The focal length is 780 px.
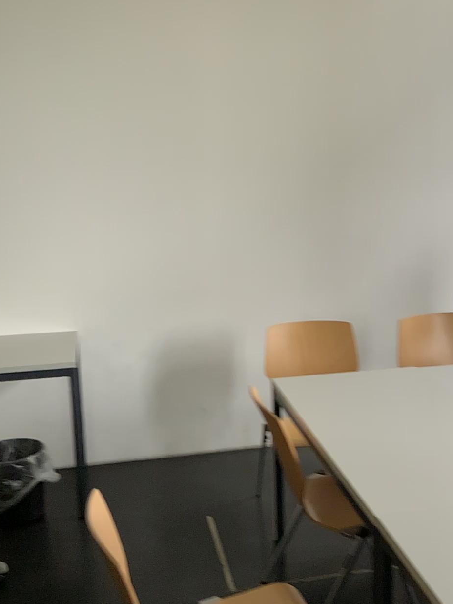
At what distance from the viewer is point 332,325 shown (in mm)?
3613

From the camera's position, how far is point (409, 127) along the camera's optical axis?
407cm

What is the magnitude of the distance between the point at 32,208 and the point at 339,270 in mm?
1595

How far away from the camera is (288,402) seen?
2716 millimetres

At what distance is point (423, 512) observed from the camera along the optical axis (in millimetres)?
1851

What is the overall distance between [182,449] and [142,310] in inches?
31.3

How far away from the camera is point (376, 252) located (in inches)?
164

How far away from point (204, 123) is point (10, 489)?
6.40ft

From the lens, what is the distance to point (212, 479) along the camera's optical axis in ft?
12.8

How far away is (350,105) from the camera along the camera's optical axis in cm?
400

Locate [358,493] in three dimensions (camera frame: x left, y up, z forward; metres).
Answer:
(-0.34, -0.49, 1.98)

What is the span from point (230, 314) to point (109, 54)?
4.60 ft

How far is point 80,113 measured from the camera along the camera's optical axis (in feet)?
12.4

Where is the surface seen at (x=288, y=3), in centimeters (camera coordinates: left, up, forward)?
(-31, 146, 385)

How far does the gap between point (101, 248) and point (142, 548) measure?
4.89ft

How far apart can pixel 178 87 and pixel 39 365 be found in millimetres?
1487

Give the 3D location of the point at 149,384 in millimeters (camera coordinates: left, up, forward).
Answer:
(401, -429, 4089)

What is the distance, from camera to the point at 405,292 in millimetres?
4225
